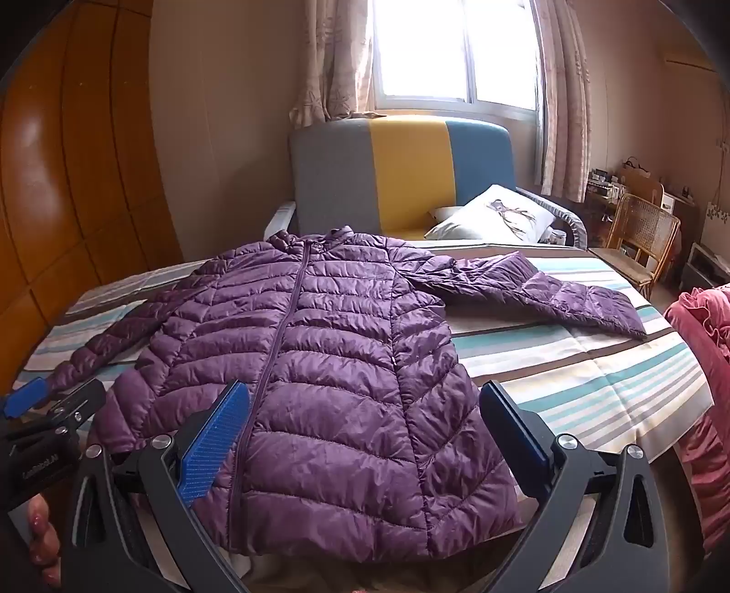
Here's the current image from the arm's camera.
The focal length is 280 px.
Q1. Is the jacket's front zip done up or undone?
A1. Done up

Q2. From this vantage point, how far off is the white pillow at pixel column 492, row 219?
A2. 86.1 centimetres.

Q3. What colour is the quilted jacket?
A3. The quilted jacket is purple.

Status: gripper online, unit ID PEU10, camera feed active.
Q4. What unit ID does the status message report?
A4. The unit ID is PEU10.

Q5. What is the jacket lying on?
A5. It is lying on a surface covered with a striped cloth.

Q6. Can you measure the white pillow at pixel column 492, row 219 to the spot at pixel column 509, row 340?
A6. 67.2 centimetres.

